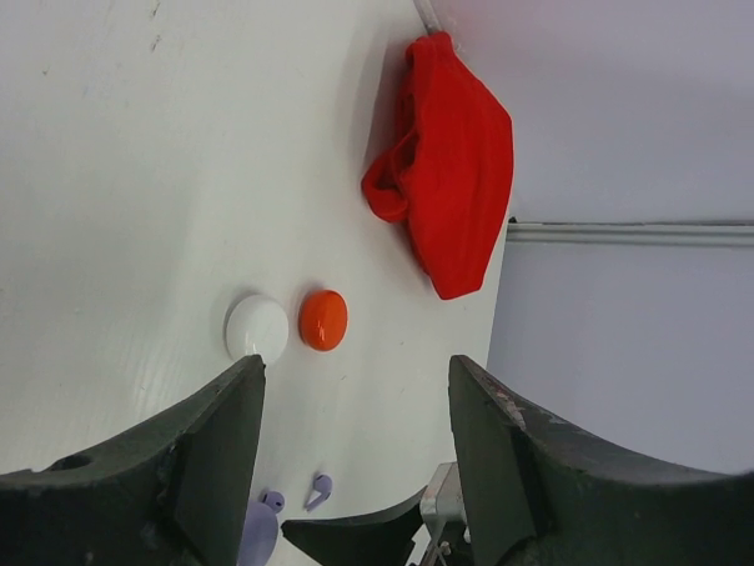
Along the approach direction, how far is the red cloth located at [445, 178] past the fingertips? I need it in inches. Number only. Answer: 11
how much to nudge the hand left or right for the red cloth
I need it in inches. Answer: 3 right
